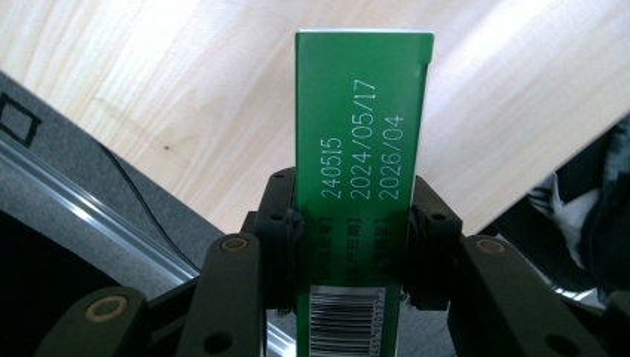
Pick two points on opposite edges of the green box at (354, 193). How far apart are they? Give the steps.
Real size ≈ 2.8 cm
Edge pixels: (296, 193), (410, 193)
Size in pixels = 410 - 296 = 114 px
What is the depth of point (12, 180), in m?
1.01
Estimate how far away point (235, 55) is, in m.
0.24
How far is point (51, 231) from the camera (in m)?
1.07
